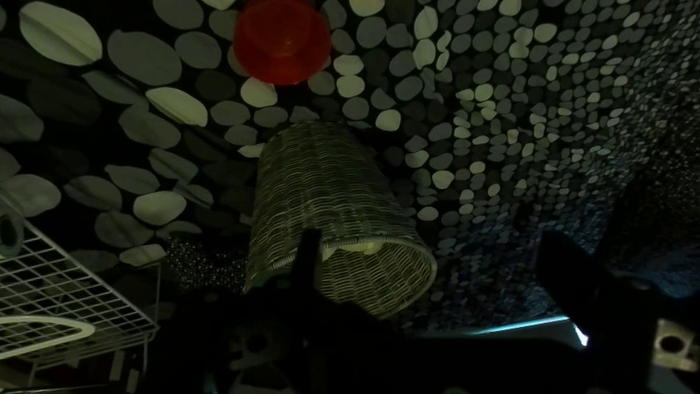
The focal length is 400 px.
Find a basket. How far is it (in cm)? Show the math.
Position in the image: (321, 190)
Endpoints: (254, 209), (413, 226)
Span in the image = sqrt((413 - 254)**2 + (226 - 209)**2) = 160 px
Physical span ~ 23.6 cm
Depth = focal length * physical span / span in the image = 400 * 23.6 / 160 = 59.0 cm
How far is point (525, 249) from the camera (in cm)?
107.6
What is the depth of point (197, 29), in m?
0.50
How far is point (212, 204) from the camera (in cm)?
75.1
